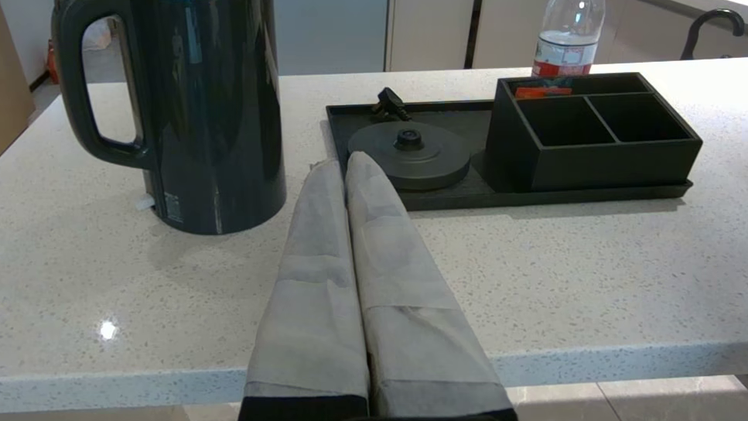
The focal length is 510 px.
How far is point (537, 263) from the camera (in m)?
0.46
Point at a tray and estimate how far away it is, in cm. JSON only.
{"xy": [486, 190], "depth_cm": 55.0}
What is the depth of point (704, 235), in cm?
48.4
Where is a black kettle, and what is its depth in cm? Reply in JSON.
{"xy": [191, 6], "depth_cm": 38.5}
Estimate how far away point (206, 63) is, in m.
0.41
